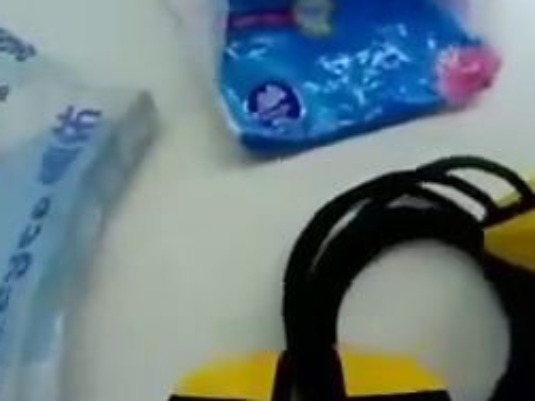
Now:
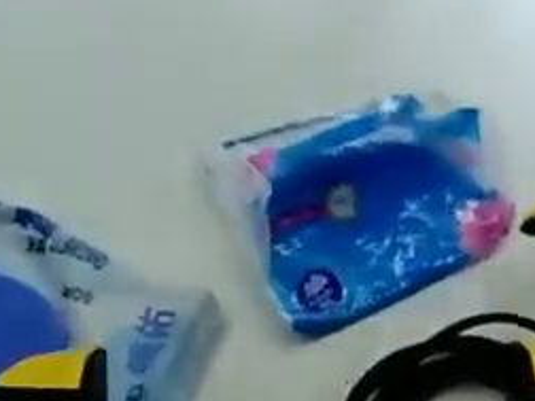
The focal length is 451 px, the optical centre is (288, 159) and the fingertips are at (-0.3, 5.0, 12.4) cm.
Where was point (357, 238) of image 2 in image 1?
[324, 56]
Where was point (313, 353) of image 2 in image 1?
[262, 175]
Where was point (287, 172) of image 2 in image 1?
out of view
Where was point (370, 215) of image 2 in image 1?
[342, 35]
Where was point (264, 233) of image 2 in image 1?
[220, 30]
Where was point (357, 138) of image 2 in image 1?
out of view
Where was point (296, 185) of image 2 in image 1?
out of view
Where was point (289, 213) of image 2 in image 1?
[251, 13]
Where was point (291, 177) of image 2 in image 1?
out of view
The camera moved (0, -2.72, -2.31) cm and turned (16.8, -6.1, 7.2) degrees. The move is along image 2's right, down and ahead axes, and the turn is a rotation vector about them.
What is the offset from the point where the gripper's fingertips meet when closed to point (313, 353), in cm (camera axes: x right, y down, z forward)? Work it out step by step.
Same point in image 1: (262, 175)
Lens distortion: too large to triangulate
Depth by eye: about 16.6 cm
Right of the camera: about 1.0 cm
Down from the camera: about 7.6 cm
Offset = (right, down, depth) - fingertips = (1.0, 7.6, 16.6) - (-0.3, 5.0, 12.4) = (1.3, 2.6, 4.2) cm
Between the fingers? no
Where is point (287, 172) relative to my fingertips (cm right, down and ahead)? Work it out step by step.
Same point in image 1: out of view, so can't triangulate
Depth by eye: about 18.5 cm
Right of the camera = (x - centre x) * depth / focal length = (287 - 288) * 18.5 / 451 = 0.0 cm
Down from the camera = (y - centre y) * depth / focal length = (172 - 159) * 18.5 / 451 = 0.5 cm
Offset = (right, down, depth) - fingertips = (0.0, 0.5, 18.5) - (-0.3, 5.0, 12.4) = (0.3, -4.5, 6.1) cm
Between the fingers? no
